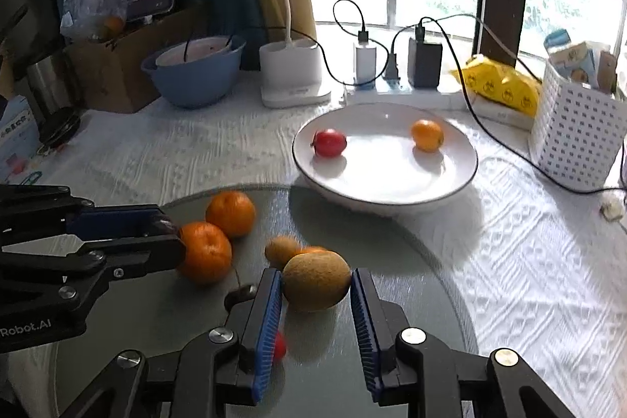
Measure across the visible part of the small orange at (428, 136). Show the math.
Physical size ≈ 3.5 cm
Edges: (420, 119), (435, 150)
Size in pixels = sqrt((435 - 420)^2 + (150 - 119)^2) = 34 px
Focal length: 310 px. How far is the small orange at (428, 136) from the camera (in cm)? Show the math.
Distance from the camera = focal length * physical size / size in pixels = 310 * 3.5 / 34 = 31.9 cm
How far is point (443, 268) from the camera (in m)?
0.208
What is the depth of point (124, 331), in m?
0.179
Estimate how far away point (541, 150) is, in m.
0.265
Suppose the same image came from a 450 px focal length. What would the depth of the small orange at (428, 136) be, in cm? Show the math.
Distance from the camera = focal length * physical size / size in pixels = 450 * 3.5 / 34 = 46.3 cm
